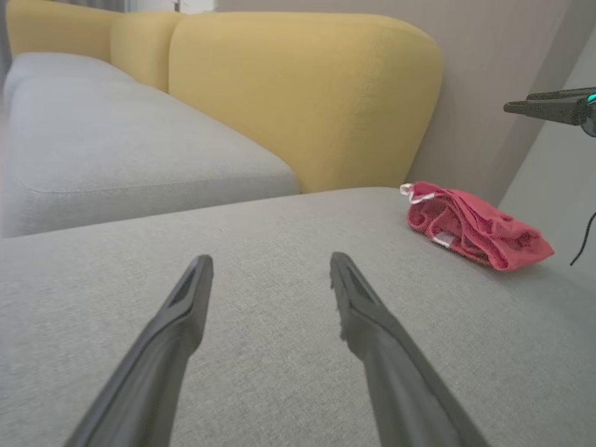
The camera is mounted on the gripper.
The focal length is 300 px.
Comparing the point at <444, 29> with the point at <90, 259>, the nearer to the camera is the point at <90, 259>.
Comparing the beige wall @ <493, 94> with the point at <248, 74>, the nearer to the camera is the beige wall @ <493, 94>.
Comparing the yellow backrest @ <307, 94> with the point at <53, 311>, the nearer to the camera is the point at <53, 311>.
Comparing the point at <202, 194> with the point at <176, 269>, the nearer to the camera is the point at <176, 269>.
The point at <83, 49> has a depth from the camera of 204.0 centimetres.
